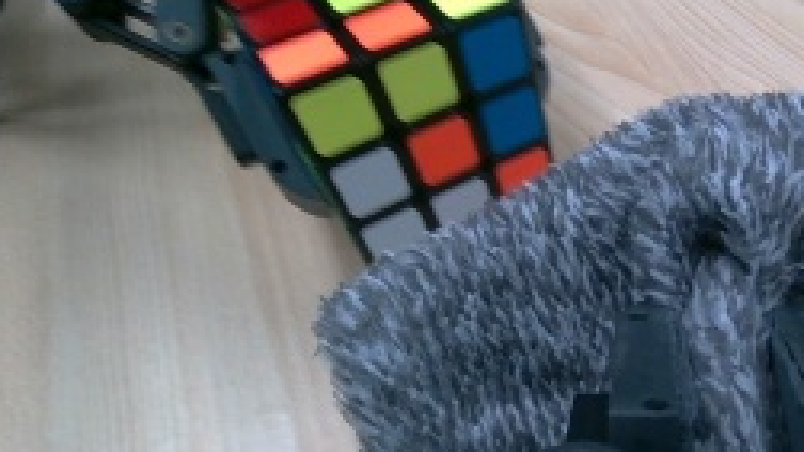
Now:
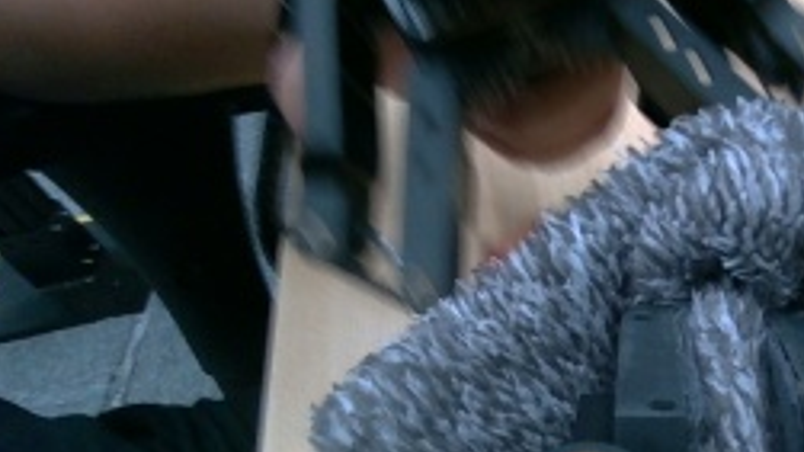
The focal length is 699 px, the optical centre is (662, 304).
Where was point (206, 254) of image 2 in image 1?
out of view
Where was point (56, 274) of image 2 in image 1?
out of view
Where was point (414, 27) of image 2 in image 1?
out of view
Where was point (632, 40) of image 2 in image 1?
out of view
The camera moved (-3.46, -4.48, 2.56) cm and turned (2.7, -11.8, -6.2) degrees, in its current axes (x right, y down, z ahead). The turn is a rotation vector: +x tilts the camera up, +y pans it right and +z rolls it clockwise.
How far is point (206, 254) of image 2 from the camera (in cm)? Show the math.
Match in image 1: out of view, so can't triangulate
Estimated depth ≈ 40.2 cm
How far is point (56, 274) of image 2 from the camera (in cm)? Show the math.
Match in image 1: out of view, so can't triangulate
Estimated depth ≈ 116.5 cm
